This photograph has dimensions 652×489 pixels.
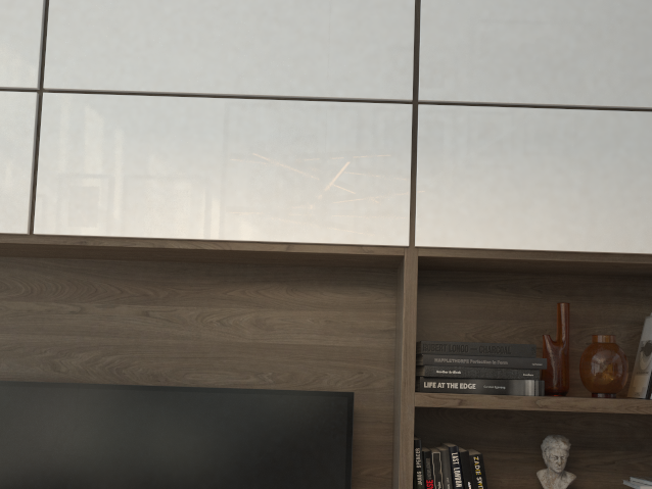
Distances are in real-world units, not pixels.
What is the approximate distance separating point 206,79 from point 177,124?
14 centimetres

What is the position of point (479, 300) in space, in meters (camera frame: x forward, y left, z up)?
(2.68, -0.46, -0.17)

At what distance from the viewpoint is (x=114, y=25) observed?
2466 millimetres

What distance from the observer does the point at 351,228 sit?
7.80ft

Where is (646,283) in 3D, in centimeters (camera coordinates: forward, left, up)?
(268, -95, -12)

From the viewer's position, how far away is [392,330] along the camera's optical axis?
2669 mm

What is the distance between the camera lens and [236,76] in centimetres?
244

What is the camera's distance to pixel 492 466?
261cm

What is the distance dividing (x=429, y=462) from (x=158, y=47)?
4.36ft

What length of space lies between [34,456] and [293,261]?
0.90 metres

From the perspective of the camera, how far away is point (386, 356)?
2659 mm

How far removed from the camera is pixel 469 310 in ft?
8.77

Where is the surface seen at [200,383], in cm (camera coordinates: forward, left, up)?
(265, 37, -41)

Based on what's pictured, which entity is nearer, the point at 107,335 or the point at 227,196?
the point at 227,196

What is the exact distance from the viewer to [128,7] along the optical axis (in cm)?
247

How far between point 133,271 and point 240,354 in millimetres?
407

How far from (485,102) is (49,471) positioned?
61.4 inches

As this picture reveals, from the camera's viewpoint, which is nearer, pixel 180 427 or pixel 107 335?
pixel 180 427

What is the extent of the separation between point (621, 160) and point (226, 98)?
1.06 meters

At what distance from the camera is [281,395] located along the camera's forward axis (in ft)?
8.24

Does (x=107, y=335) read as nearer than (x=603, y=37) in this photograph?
No
